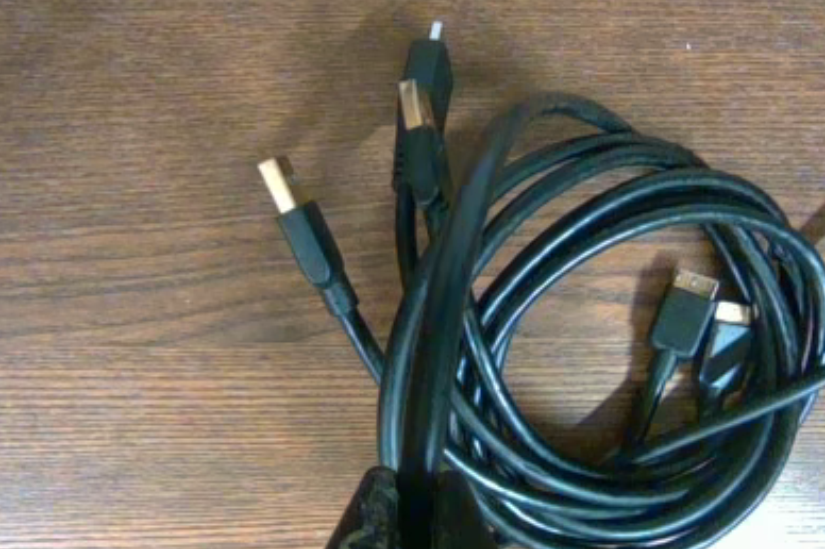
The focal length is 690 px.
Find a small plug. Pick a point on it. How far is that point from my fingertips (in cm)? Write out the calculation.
Where the fingertips would meet: at (421, 507), depth ~ 9.5 cm
Small plug: at (302, 222), depth ~ 18.5 cm
Ahead = object depth - fingertip depth = 18.5 - 9.5 = 9.0 cm
Right of the fingertips ~ -3.2 cm
Down from the fingertips ~ -4.5 cm
Total distance = sqrt(ahead**2 + right**2 + down**2) = sqrt(9.0**2 + (-3.2)**2 + (-4.5)**2) = 10.6 cm
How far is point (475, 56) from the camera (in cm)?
21.2
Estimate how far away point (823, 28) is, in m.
0.221
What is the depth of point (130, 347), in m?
0.204
